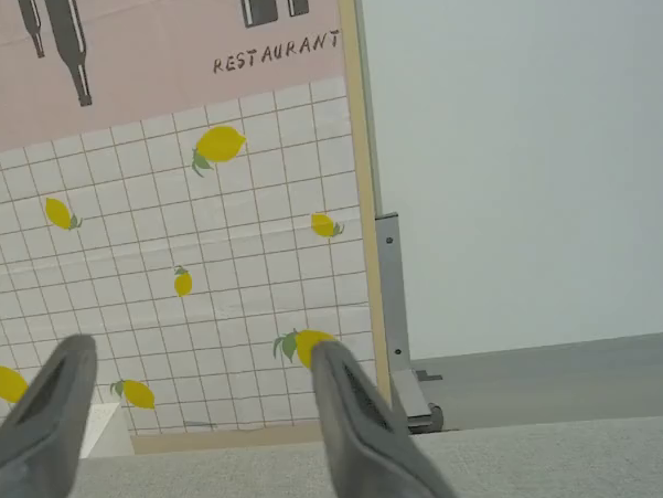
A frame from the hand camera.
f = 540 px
Q: Can you see whether the spot at pixel [104, 190] or the spot at pixel [509, 286] is farther from the camera?
A: The spot at pixel [509, 286]
Q: Quick one: the spot at pixel [320, 71] or the spot at pixel [273, 401], which is farther out from the camera?
A: The spot at pixel [273, 401]
Q: Range to the spot at pixel [474, 163] in cm? A rough figure will do. Write numbers in words.
A: One hundred centimetres
Q: What's the depth of the spot at pixel [150, 387] in this frame in cm? A rough figure will do. Write numbers in words.
A: Eighty-nine centimetres
